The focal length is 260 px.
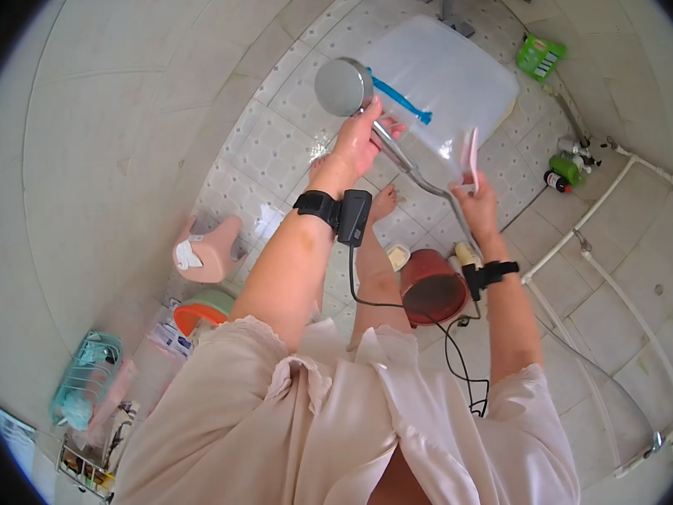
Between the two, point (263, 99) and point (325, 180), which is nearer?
point (325, 180)

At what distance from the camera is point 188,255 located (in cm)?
99.2

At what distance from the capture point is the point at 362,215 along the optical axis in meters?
0.32

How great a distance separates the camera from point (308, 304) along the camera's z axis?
0.31m

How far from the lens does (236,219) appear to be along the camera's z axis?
1.18 m

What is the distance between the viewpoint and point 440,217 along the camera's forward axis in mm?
1136

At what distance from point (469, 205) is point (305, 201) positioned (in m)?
0.31

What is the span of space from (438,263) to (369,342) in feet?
2.73

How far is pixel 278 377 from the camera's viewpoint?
0.626ft

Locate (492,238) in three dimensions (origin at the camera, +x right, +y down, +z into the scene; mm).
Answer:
(275, -24, 398)

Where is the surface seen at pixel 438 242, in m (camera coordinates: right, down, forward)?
(0.491, -0.051, 1.180)

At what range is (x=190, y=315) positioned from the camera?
4.032 feet

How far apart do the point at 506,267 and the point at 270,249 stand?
0.38 metres

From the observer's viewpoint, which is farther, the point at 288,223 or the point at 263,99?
the point at 263,99

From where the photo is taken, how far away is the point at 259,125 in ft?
3.05

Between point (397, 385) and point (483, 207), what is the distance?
35.7 centimetres

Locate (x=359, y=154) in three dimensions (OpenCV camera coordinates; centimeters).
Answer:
(3.2, -14.4, 36.0)

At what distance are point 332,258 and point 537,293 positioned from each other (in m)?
0.94

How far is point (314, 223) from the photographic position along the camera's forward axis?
31.4 cm

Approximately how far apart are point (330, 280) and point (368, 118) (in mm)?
1043
